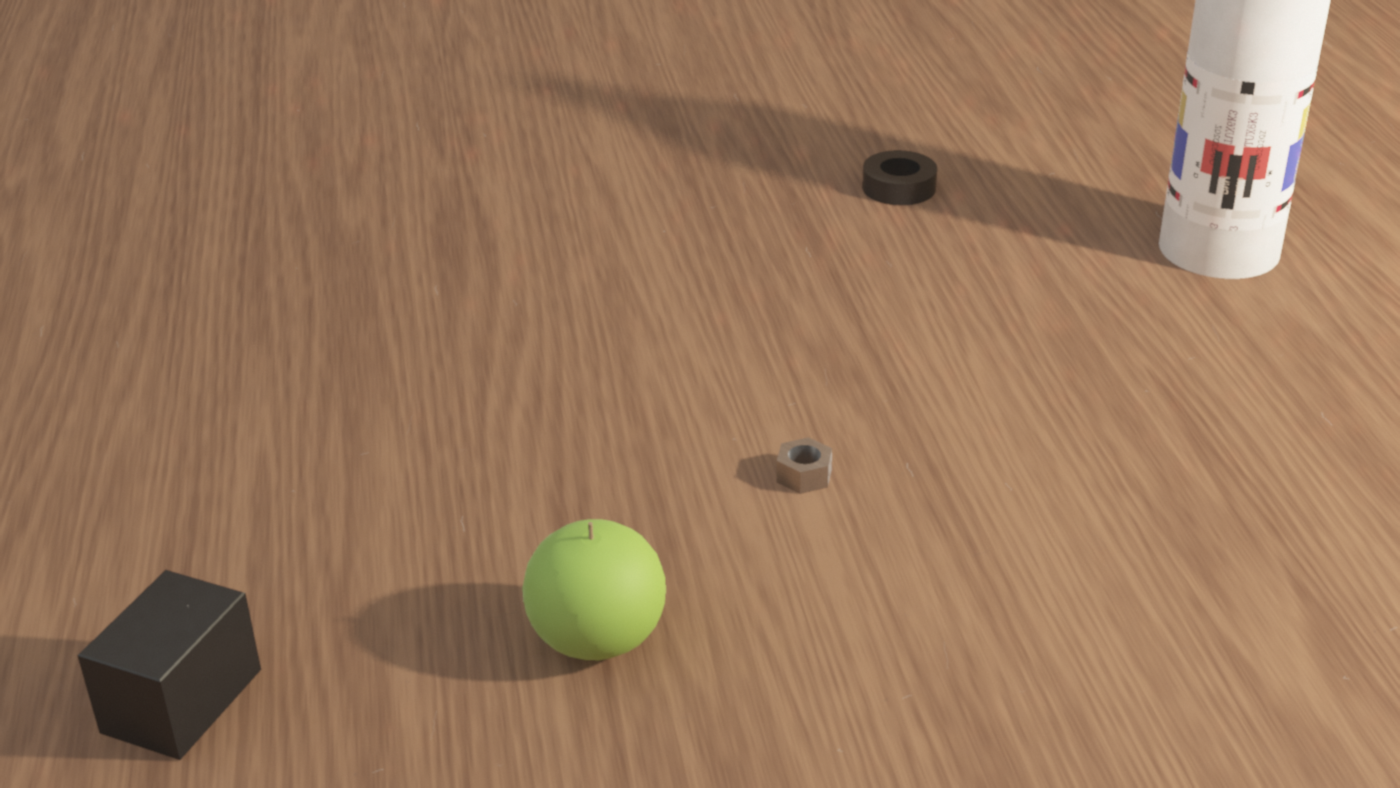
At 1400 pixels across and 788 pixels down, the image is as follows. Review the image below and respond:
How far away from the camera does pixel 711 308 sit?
1.276m

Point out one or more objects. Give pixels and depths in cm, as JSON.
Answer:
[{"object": "nut", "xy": [804, 465], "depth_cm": 109.1}, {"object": "box", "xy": [170, 663], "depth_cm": 89.4}]

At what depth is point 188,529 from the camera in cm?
107.4

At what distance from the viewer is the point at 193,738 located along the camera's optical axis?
0.923m

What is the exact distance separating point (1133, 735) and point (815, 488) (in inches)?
10.27

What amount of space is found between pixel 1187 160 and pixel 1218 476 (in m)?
0.278

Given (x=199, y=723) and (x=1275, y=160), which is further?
(x=1275, y=160)

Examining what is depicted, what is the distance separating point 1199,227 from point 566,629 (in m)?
0.608

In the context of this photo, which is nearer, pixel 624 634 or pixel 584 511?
pixel 624 634

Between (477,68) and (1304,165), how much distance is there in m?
0.727

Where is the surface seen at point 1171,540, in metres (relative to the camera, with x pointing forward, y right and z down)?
(1.053, 0.279, 0.087)

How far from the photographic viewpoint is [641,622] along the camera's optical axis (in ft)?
3.101

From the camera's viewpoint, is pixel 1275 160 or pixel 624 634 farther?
pixel 1275 160

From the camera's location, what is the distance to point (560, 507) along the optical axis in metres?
1.087

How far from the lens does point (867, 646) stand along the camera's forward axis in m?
0.981

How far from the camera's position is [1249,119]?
4.034 ft

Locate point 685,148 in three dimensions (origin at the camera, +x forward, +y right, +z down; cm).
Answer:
(148.7, -1.2, -20.5)

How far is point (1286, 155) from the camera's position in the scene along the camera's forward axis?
125.2 centimetres
